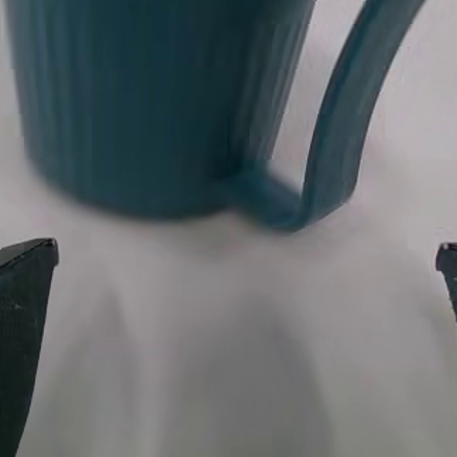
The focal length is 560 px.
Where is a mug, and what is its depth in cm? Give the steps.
Pixel: (179, 65)
Opposite edges: (13, 59), (391, 59)
Size in the image = 391 - 13 = 378 px
Real size ≈ 8.9 cm
Depth = focal length × real size / size in the image = 560 × 8.9 / 378 = 13.2 cm
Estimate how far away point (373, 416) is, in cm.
11.1
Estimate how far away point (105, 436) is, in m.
0.106
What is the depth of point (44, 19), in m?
0.123
